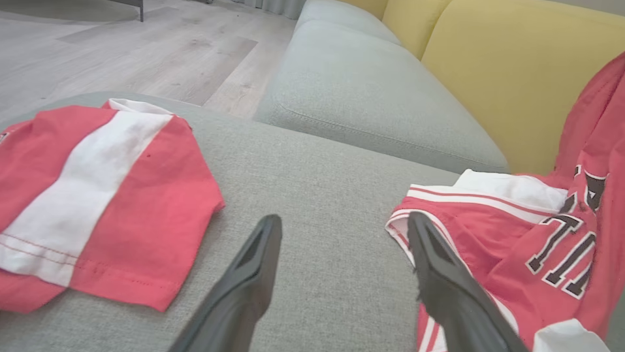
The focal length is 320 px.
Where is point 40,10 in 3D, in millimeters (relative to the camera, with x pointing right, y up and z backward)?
(-1382, 844, -1724)

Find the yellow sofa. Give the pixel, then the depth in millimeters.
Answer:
[512,58], 823 millimeters

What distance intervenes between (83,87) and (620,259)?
1.453m

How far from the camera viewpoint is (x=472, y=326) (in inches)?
2.41

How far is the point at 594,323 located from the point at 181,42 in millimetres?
2058

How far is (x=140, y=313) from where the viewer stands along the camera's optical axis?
0.614 feet

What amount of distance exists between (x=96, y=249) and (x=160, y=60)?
1578 mm

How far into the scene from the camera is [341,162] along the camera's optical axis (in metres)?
0.393

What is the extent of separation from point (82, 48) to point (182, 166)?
1.570 m

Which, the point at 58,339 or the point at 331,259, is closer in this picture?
the point at 58,339

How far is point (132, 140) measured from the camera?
0.819 feet

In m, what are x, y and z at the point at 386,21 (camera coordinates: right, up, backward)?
(0.556, 1.151, -2.387)

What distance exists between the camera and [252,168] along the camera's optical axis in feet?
1.083

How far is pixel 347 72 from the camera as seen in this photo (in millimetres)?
780

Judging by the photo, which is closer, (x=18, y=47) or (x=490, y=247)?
(x=490, y=247)

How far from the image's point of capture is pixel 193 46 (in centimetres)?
186.0

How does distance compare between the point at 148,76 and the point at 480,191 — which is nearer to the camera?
the point at 480,191

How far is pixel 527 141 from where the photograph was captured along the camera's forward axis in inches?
27.21
